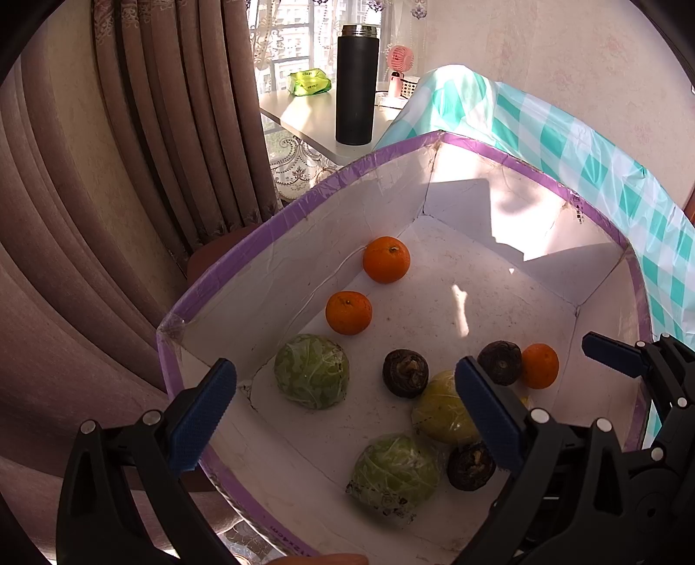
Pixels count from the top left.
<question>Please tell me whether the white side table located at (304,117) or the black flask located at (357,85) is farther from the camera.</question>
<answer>The white side table.</answer>
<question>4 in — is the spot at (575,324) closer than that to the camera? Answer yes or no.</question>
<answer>No.</answer>
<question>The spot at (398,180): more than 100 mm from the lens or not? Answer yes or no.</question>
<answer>Yes.</answer>
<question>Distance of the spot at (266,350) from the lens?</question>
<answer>20.8 cm.</answer>
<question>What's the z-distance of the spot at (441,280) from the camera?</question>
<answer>26.4 cm.</answer>
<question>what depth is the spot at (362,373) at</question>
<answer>21.0 cm.</answer>
